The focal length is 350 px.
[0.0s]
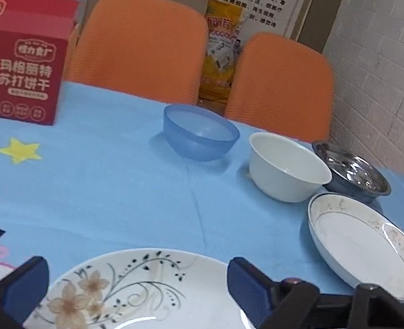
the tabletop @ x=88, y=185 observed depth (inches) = 12.5
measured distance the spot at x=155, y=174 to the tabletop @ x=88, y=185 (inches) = 3.2
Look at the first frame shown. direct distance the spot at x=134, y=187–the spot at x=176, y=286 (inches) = 5.4
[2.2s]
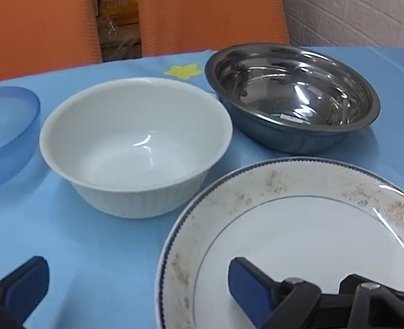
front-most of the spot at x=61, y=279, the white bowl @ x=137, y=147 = spot at x=61, y=279
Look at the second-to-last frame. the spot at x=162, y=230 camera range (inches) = 11.8
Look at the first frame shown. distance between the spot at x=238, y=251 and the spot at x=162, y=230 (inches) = 2.8
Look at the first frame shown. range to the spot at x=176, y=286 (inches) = 8.9
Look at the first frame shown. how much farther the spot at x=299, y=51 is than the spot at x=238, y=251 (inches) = 28.9
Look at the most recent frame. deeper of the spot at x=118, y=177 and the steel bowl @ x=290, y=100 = steel bowl @ x=290, y=100
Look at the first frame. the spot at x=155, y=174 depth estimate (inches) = 14.7
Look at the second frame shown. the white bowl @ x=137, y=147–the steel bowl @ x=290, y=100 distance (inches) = 5.6
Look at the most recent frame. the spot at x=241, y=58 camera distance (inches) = 11.7
